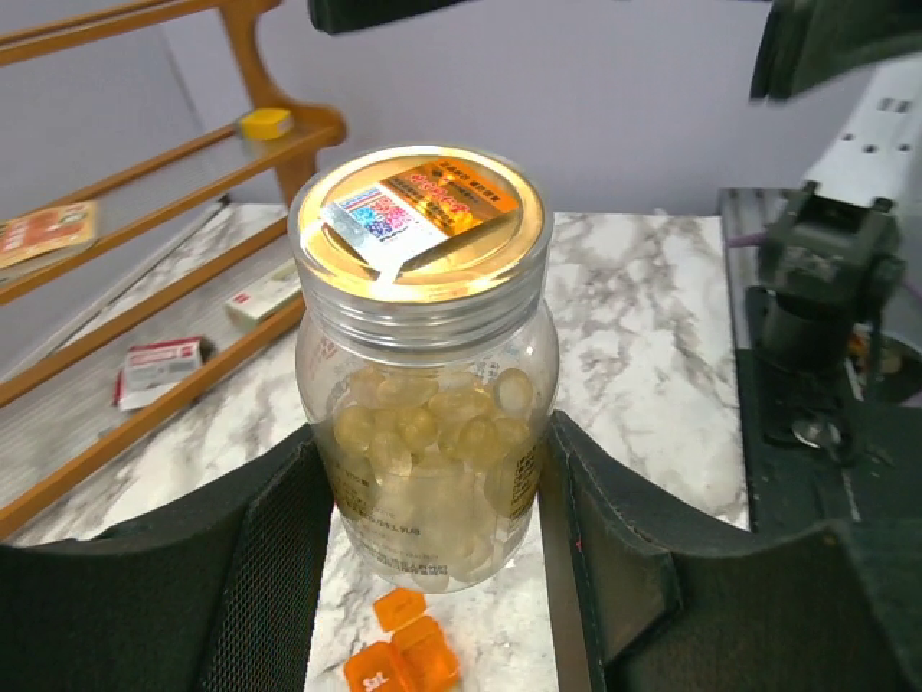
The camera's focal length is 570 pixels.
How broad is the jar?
4.7 centimeters.
